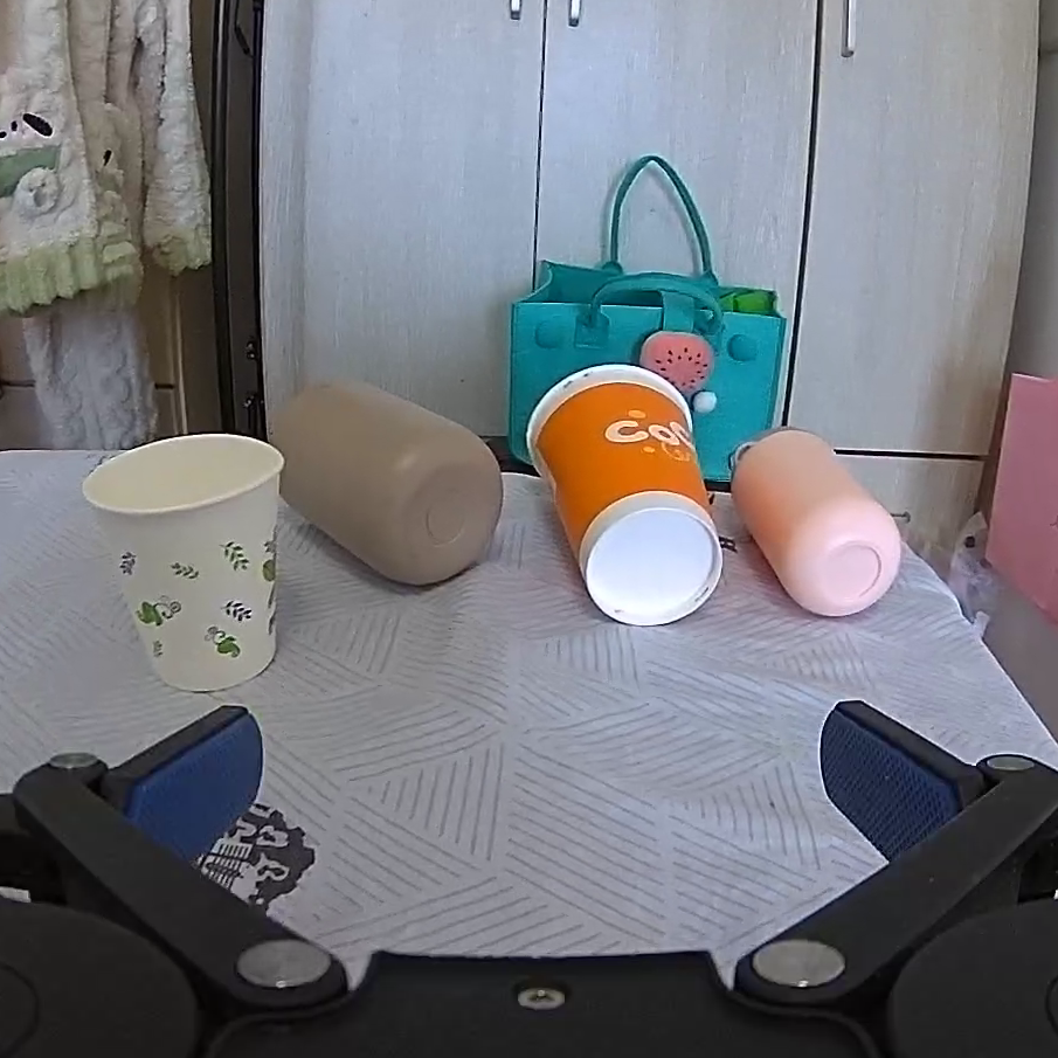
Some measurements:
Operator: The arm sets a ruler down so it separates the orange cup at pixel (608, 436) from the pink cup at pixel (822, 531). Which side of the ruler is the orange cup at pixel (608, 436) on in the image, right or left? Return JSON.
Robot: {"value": "left"}
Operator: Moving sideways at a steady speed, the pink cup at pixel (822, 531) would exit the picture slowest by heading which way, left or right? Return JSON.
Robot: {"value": "left"}
